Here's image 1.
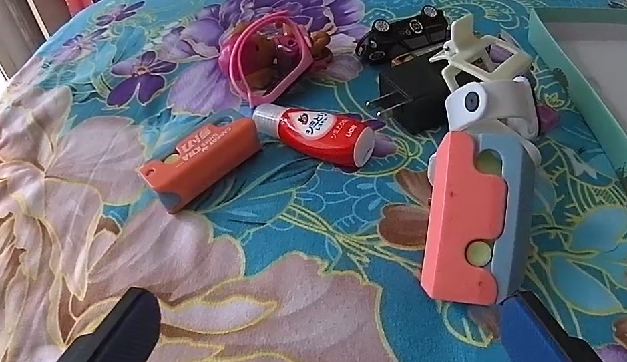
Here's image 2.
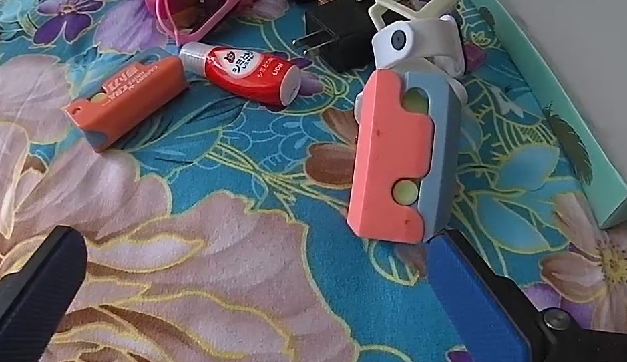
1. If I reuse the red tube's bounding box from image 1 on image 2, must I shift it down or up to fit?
up
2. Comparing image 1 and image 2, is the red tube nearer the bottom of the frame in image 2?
no
